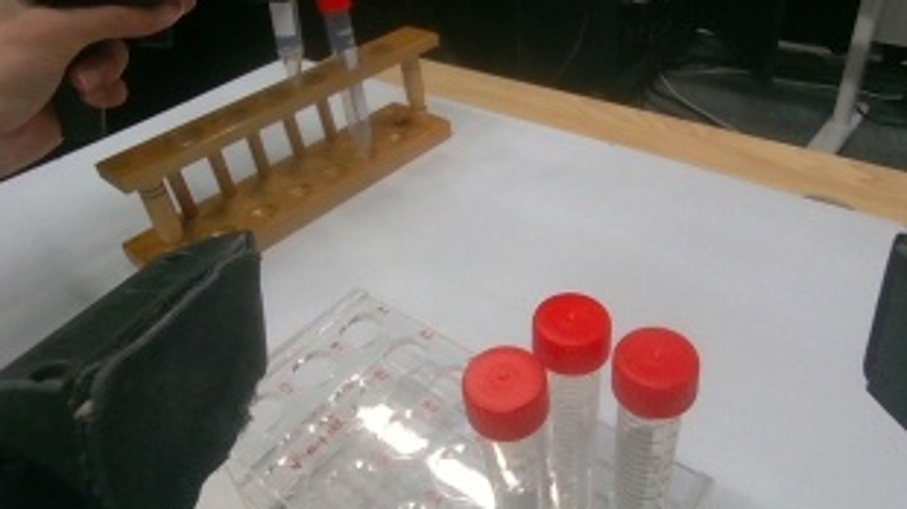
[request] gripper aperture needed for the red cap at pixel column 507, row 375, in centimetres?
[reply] 1.9
